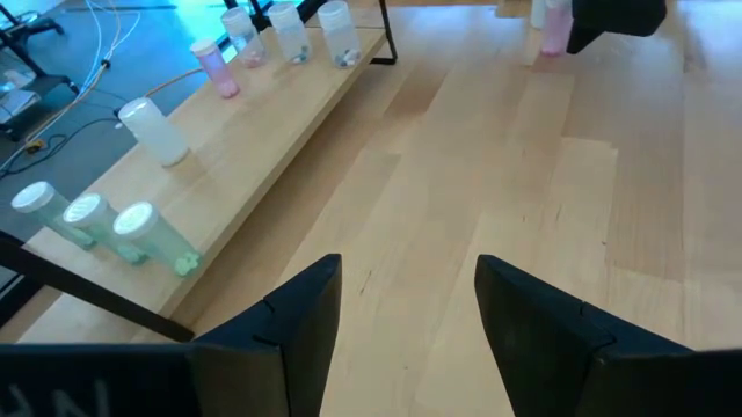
Q: Give the depth of the small pale bottle near (x=39, y=202) relative to the camera. (Unit: mm) Digits only.
A: 289
Q: Measure the width of the cap near (x=86, y=209) from the image. (Unit: mm) Digits only.
A: 26
Q: Which sits closer to the camera, the cap near (x=86, y=209) or the white bottle near (x=140, y=115), in this frame?
A: cap
Q: How wide is the white bottle near (x=140, y=115), so I know how far to open the claw in mm? Digits only.
A: 33
